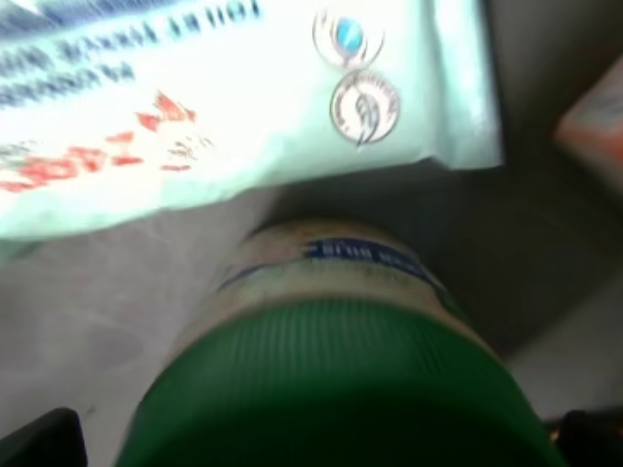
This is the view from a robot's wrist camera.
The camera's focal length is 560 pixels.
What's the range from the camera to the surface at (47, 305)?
Measured from the camera, the surface at (47, 305) is 14.7 centimetres away.
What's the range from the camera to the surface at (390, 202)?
Measured from the camera, the surface at (390, 202) is 14.3 centimetres away.
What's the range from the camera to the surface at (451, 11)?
Measured from the camera, the surface at (451, 11) is 12.4 centimetres away.
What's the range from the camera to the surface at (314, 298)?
Measured from the camera, the surface at (314, 298) is 8.2 centimetres away.
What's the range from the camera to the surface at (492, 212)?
Measured from the camera, the surface at (492, 212) is 14.5 centimetres away.
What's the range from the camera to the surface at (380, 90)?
Measured from the camera, the surface at (380, 90) is 12.3 centimetres away.
